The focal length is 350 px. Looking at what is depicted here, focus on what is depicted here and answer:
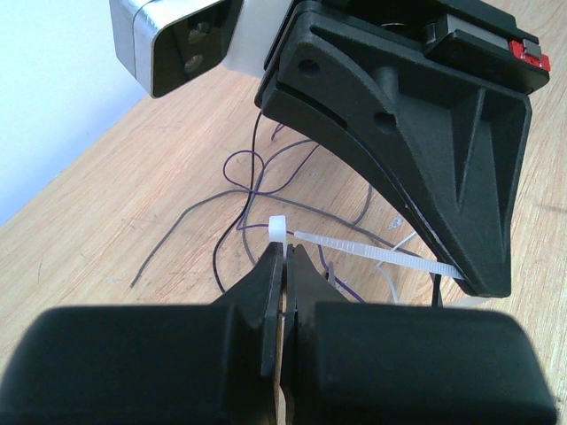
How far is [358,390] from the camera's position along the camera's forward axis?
2.9 cm

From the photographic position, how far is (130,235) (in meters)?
0.399

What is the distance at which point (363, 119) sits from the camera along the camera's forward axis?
126mm

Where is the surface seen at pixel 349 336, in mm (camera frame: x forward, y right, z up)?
(32, 6, -11)

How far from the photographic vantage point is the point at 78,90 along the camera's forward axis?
0.597m

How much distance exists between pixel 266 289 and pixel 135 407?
0.063 m

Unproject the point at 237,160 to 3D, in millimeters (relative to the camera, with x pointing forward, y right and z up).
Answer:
(423, -57, 65)

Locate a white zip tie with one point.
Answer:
(373, 253)

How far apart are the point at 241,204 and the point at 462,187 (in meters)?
0.267

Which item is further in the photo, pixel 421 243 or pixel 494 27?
pixel 421 243

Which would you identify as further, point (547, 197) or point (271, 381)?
point (547, 197)

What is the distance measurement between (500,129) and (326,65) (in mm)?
82

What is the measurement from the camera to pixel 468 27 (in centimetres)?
12.3

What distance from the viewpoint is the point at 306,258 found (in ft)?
0.396

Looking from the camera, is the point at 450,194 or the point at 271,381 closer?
the point at 271,381

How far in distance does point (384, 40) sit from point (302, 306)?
0.313ft

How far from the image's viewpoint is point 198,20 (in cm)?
11.8

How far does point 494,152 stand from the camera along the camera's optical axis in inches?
5.61
